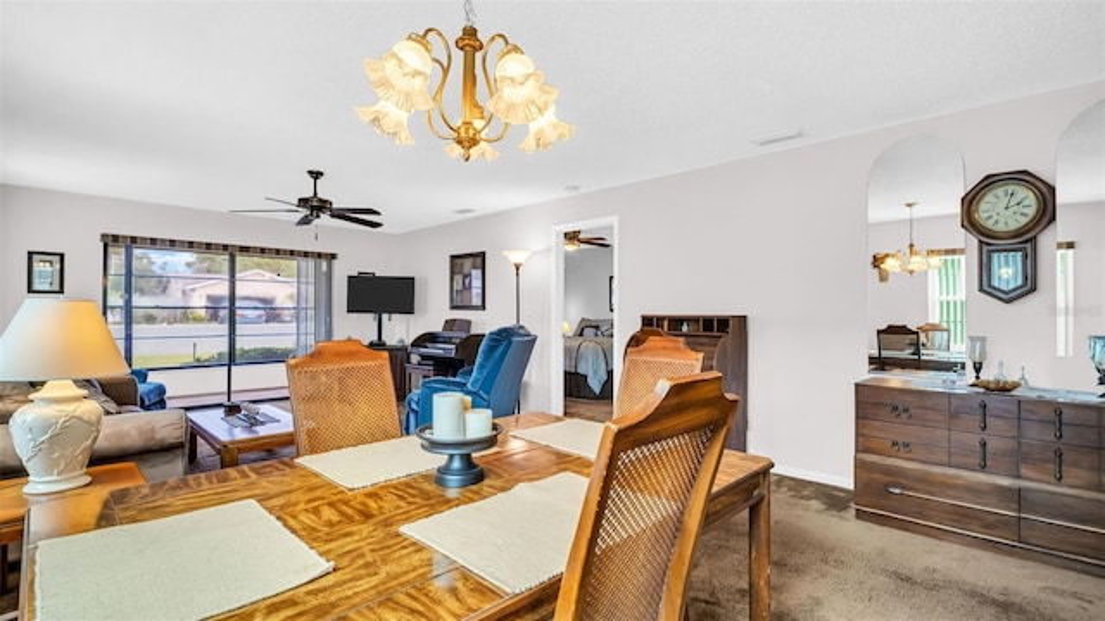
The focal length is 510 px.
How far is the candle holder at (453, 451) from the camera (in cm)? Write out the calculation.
Opposite edges: (415, 433), (501, 433)
Physical size ≈ 22.5 cm
Size in the image = 501 - 415 = 86 px
Distance from the camera = focal length × physical size / size in the image = 510 × 22.5 / 86 = 133.4 cm
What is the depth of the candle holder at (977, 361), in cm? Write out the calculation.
Opposite edges: (977, 336), (977, 381)
Physical size ≈ 24.8 cm
Size in the image = 381 - 336 = 45 px
Distance from the camera = focal length × physical size / size in the image = 510 × 24.8 / 45 = 281.1 cm
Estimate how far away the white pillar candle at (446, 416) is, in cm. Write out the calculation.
Opposite edges: (448, 391), (448, 440)
Physical size ≈ 12.9 cm
Size in the image = 440 - 391 = 49 px
Distance from the camera = focal length × physical size / size in the image = 510 × 12.9 / 49 = 134.3 cm
